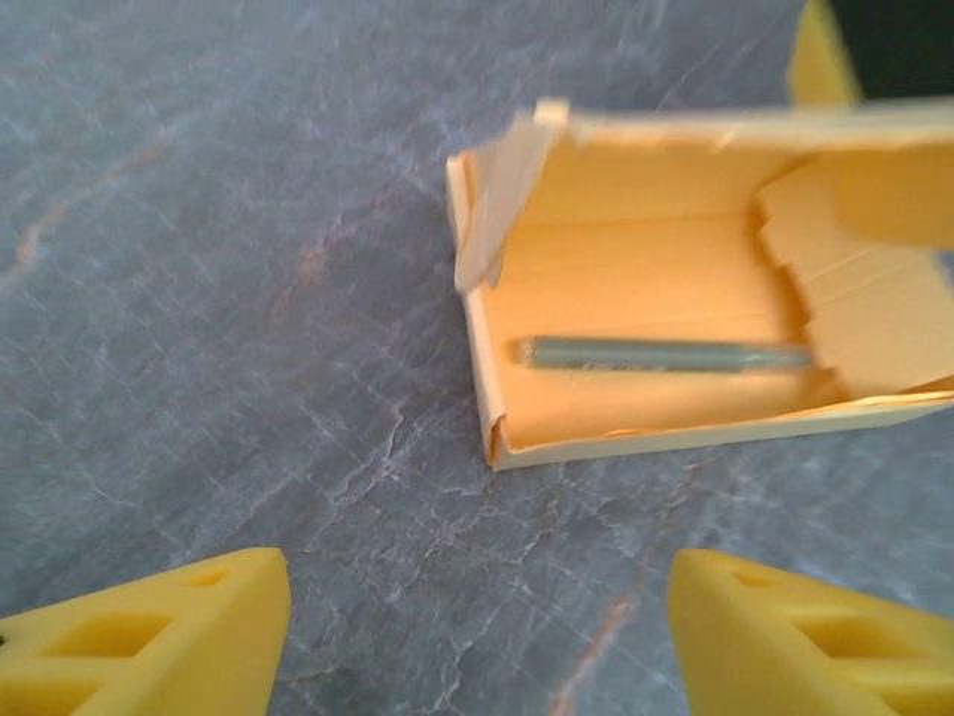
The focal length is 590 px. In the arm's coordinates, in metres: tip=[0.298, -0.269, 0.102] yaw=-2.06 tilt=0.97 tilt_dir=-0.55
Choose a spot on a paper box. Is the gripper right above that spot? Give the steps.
Paper box: at (656, 373)
Spot straight below the gripper: (455, 629)
Gap right in the image ~ 0.072 m
Gap up in the image ~ 0.086 m
Image right, in the arm's axes = (cos(yaw), sin(yaw)) = (cos(-2.06), sin(-2.06)) = (-0.470, -0.883)
Image up, in the arm's axes = (-sin(yaw), cos(yaw)) = (0.883, -0.470)
Move = gap right * image right + gap up * image up = 0.072 * (-0.470, -0.883) + 0.086 * (0.883, -0.470) = (0.042, -0.104) m
Target = tip + move = (0.298, -0.269) + (0.042, -0.104) = (0.340, -0.373) m
Distance to move = sqrt(0.042**2 + (-0.104)**2) = 0.112 m
Lined up (within 0.02 m)? 0.112 >= 0.02, so no
